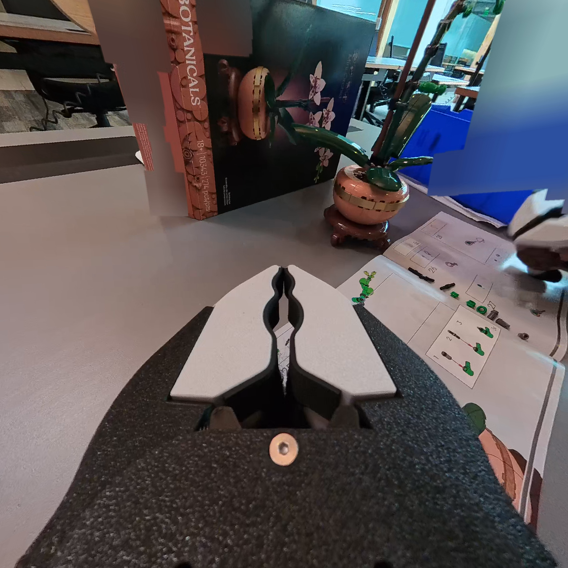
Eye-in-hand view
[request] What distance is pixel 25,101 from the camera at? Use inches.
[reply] 101.6
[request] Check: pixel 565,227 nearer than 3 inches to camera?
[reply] No
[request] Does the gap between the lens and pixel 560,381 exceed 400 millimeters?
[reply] No
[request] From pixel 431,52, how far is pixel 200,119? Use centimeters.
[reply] 20.2
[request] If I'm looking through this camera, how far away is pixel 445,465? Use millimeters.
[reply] 50
